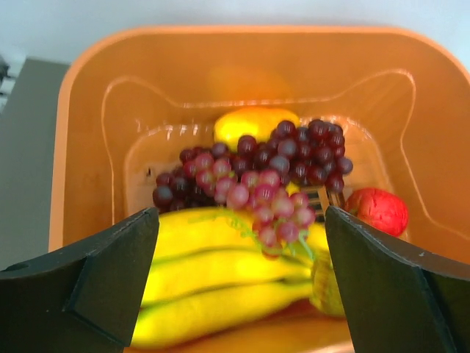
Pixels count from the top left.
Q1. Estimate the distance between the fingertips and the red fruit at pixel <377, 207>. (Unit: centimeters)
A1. about 22.6 cm

